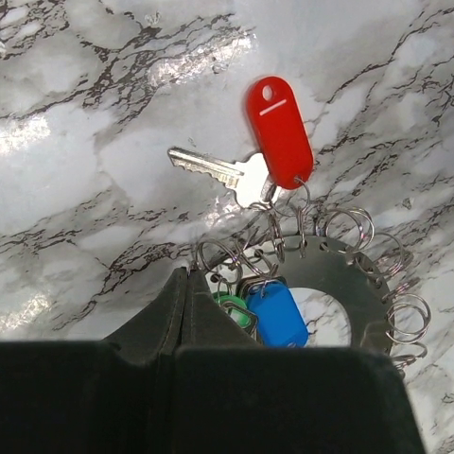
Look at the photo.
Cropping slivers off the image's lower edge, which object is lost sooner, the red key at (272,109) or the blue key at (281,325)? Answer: The blue key.
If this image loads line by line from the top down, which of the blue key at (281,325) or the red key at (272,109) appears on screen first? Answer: The red key.
